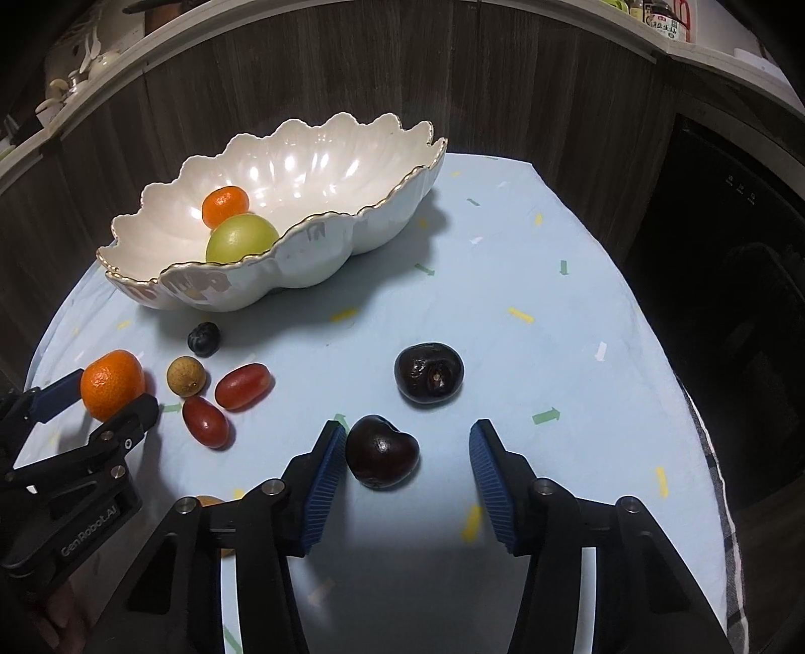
(1) i wonder if the dark fruit at (381,455) is wider than 10 mm
Solution: Yep.
(2) Estimate how far from the lens the pale blue cloth at (398,575) is. In millimetres, please.
Solution: Approximately 91 mm.
(3) Depth estimate for the dark fruit at (381,455), please. In millimetres, please.
Solution: Approximately 103 mm.
(4) how far apart the dark fruit at (381,455) and the pale blue cloth at (398,575)
In millimetres, please.
Solution: Approximately 48 mm.
